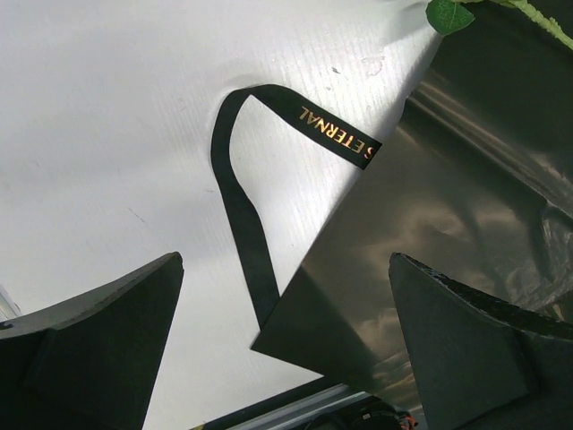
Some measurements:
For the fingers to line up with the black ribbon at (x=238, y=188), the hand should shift 3.7 centimetres left.
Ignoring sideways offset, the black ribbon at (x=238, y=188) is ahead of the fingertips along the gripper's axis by 11.2 centimetres.
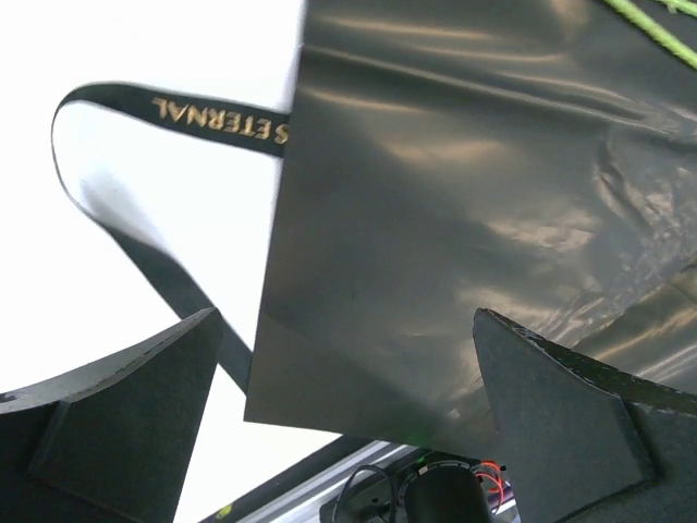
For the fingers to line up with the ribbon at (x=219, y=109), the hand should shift 6.9 centimetres left.
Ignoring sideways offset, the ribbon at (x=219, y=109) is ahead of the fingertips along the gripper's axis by 13.0 centimetres.
